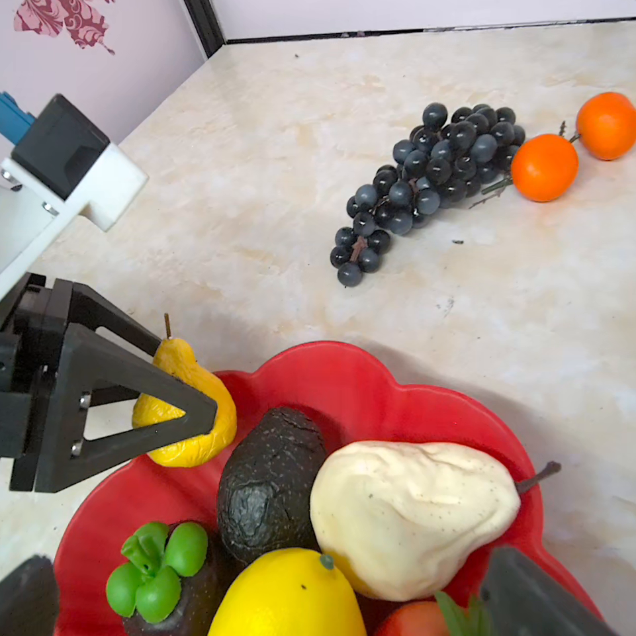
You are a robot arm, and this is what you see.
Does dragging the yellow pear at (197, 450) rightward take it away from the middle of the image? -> No
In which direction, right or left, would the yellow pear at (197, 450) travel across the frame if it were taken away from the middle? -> Left
